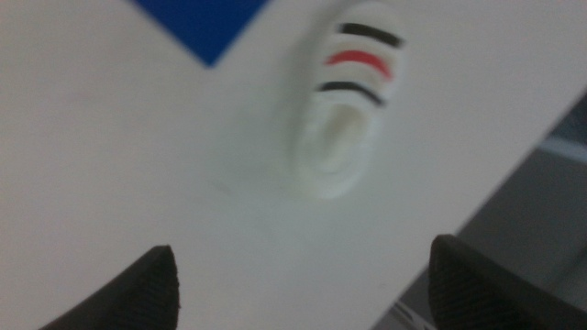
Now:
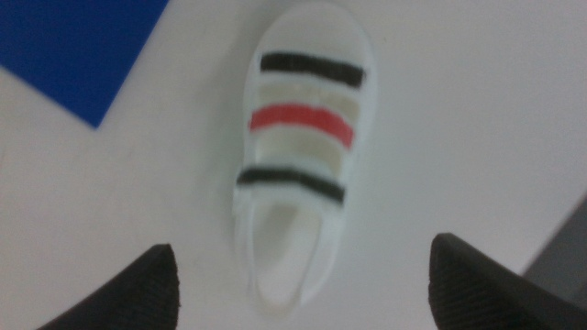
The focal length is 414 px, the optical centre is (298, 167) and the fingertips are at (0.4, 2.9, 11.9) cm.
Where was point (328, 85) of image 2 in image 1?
[380, 45]
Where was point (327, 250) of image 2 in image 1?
[360, 162]
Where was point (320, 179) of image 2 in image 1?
[370, 91]
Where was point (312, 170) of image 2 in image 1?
[366, 86]
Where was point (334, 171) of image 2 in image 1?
[378, 90]
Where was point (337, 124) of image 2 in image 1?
[383, 65]
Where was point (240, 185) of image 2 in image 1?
[320, 92]
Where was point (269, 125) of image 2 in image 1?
[341, 61]
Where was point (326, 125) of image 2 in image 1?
[376, 64]
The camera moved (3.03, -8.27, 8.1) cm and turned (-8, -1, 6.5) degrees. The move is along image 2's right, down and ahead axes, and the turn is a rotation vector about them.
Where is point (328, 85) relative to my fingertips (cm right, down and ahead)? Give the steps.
Same point in image 1: (380, 45)
Lens distortion: small
Without the rotation = (380, 45) rotated by (8, 1, -6.5) degrees = (374, -31)
Parallax in y = -31 - 85 = -116 px
Pixels from centre = -31 - 167 = -198 px
Depth = (focal length * move down - pixels from centre * move ahead) / parallax = (414 * (-8.27) - (-198) * 8.1) / (-116) = (-3423.78 - (-1603.8)) / (-116) = -1819.98 / (-116) = 15.7 cm
Right of the camera = (x - centre x) * depth / focal length = (328 - 298) * 15.7 / 414 = 1.1 cm
Down from the camera = (y - centre y) * depth / focal length = (85 - 167) * 15.7 / 414 = -3.1 cm
Offset = (right, down, depth) - fingertips = (1.1, -3.1, 15.7) - (0.4, 2.9, 11.9) = (0.7, -6.0, 3.8) cm
Would closing now pinch that exact spot? no
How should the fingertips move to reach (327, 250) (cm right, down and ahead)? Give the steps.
Same point in image 1: (360, 162)
Lens distortion: small
Without the rotation = (360, 162) rotated by (8, 1, -6.5) degrees = (364, 96)
Parallax in y = 96 - 250 = -154 px
Pixels from centre = 96 - 167 = -71 px
Depth = (focal length * move down - pixels from centre * move ahead) / parallax = (414 * (-8.27) - (-71) * 8.1) / (-154) = (-3423.78 - (-575.1)) / (-154) = -2848.68 / (-154) = 18.5 cm
Right of the camera = (x - centre x) * depth / focal length = (327 - 298) * 18.5 / 414 = 1.3 cm
Down from the camera = (y - centre y) * depth / focal length = (250 - 167) * 18.5 / 414 = 3.7 cm
Offset = (right, down, depth) - fingertips = (1.3, 3.7, 18.5) - (0.4, 2.9, 11.9) = (0.9, 0.8, 6.6) cm
Would closing now pinch that exact spot? no
